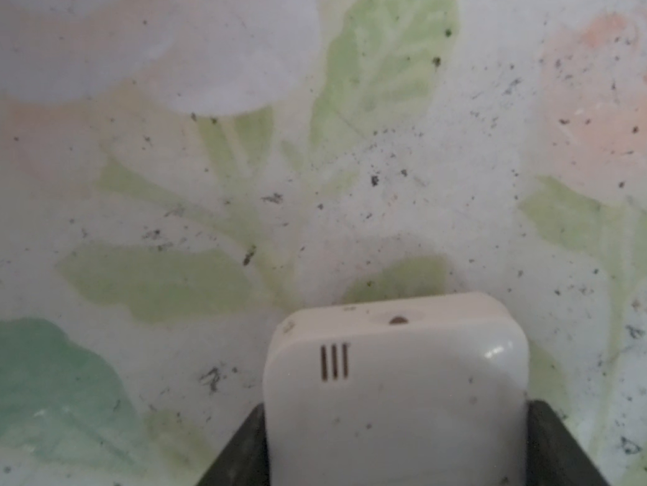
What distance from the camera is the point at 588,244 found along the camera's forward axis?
104 mm

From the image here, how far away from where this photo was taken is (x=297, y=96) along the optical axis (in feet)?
0.35

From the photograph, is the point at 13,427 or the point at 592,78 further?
the point at 13,427

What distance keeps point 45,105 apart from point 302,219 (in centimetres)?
6.7

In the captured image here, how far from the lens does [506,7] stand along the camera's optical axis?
0.320ft

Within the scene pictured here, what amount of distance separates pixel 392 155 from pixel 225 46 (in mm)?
49

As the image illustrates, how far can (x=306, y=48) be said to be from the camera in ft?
0.34

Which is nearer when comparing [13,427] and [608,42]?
[608,42]

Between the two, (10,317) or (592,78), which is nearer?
(592,78)

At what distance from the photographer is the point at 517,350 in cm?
8.2

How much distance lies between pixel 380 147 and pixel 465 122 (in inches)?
0.92

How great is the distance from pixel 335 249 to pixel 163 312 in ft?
0.15

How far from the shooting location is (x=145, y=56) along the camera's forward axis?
0.11 metres

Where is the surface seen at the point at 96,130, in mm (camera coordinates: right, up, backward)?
(-54, 27, -113)

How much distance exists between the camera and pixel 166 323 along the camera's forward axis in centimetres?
11.8

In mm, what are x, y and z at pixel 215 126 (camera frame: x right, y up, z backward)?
(-26, 28, -110)

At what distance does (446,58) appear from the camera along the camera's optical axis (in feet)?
0.33

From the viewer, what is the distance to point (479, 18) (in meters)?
0.10

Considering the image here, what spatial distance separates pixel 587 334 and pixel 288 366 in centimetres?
8.2

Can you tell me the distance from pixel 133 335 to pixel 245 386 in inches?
1.19

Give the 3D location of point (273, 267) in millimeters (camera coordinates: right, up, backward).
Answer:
(-12, -5, -114)
